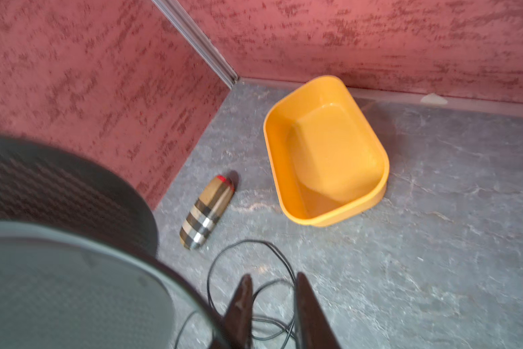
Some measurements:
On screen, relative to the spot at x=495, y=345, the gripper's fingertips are higher.
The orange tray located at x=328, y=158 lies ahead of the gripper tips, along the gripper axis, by 305 mm.
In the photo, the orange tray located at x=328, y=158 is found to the right of the gripper.
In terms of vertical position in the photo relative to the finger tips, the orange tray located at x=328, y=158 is further up.
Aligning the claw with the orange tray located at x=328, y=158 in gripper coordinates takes 111 mm right and 97 mm down.
